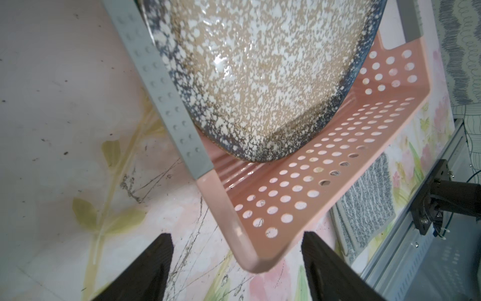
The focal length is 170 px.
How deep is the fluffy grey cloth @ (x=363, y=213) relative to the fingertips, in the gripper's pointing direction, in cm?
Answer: 12.5
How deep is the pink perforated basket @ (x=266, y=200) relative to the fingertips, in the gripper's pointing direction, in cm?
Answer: 5.0
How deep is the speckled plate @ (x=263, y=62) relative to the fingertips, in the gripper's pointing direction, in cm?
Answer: 9.5
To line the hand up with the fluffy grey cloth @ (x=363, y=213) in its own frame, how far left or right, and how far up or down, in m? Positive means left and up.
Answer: -0.193, -0.114
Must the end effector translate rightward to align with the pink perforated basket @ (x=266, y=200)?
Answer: Yes.
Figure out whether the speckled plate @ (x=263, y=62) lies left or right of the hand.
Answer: right
